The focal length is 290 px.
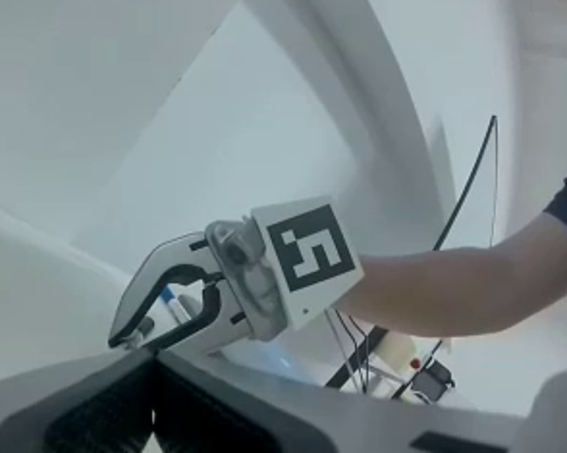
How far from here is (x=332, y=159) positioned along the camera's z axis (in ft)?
2.925

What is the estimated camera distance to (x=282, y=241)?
22.0 cm

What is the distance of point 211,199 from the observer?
0.661m

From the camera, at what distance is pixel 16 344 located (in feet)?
0.427

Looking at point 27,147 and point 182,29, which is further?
point 182,29

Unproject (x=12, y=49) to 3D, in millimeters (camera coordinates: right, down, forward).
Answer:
(-263, -197, 181)

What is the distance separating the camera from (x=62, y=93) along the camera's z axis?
23.7 centimetres

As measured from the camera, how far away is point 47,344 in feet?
0.511

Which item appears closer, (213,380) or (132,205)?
(213,380)

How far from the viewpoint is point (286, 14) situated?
2.001ft

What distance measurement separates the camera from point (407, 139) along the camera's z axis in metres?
0.964

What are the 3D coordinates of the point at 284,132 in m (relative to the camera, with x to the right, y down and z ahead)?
(0.011, -0.232, 0.730)

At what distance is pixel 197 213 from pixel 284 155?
272mm

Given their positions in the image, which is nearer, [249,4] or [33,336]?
[33,336]

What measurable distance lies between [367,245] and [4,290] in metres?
1.219

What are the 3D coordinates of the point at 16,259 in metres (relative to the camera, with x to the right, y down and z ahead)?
(-0.246, 0.036, 0.195)

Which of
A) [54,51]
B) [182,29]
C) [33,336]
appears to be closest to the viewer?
[33,336]

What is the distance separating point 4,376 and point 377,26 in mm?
835

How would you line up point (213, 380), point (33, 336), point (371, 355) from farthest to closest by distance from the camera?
point (371, 355), point (33, 336), point (213, 380)

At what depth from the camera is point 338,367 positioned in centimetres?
165.2

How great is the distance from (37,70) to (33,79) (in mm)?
12

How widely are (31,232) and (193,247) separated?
0.740 feet

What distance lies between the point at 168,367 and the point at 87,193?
0.993 ft
